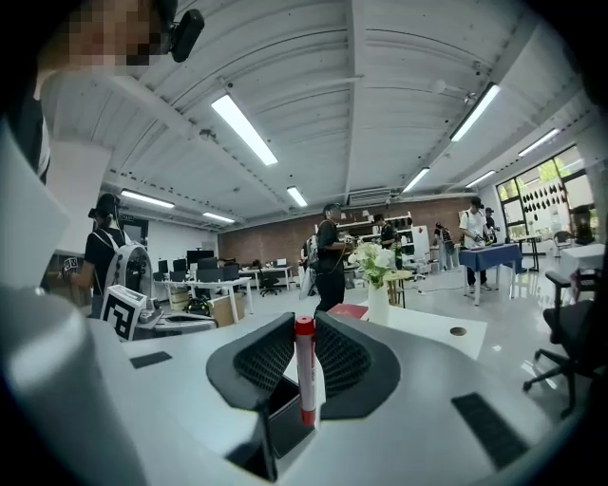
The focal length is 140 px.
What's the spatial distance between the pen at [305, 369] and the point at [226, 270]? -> approx. 8.8 feet
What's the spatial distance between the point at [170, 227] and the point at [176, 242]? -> approx. 1.8 feet
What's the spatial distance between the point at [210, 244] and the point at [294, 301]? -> approx. 13.5 feet
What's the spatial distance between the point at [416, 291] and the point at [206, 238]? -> approx. 22.3 feet
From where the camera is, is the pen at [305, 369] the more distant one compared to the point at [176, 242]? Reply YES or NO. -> NO
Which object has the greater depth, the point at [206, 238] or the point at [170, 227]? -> the point at [206, 238]
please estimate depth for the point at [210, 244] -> approx. 16.7 feet
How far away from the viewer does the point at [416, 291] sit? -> approx. 8.3 feet
